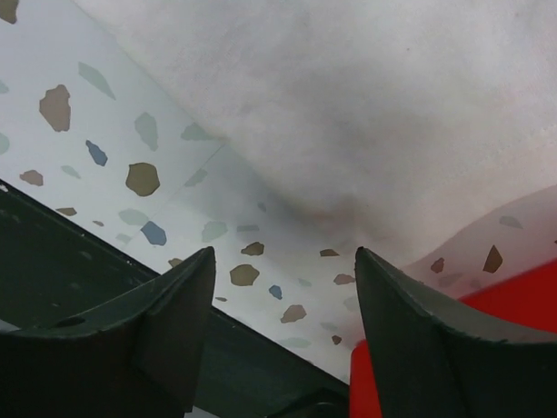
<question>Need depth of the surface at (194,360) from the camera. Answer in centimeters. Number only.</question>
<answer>11.2</answer>
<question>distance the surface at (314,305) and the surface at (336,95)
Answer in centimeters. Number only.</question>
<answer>12.0</answer>
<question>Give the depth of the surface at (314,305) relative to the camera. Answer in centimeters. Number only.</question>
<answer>19.8</answer>
